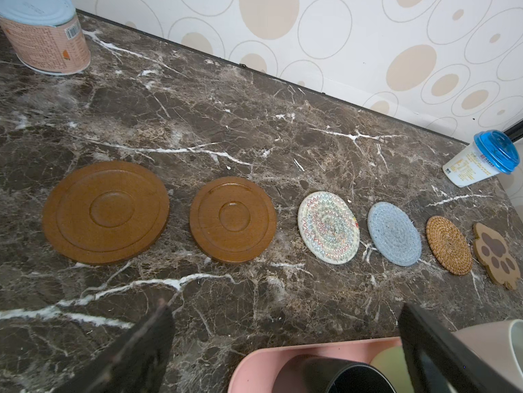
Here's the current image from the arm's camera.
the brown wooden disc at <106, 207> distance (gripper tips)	24.5 cm.
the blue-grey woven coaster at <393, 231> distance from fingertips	34.7 cm.
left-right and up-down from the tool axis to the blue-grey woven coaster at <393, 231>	Right: 18.2 cm; down: 15.0 cm.
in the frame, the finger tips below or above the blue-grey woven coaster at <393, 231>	Below.
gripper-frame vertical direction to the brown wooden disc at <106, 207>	Down.
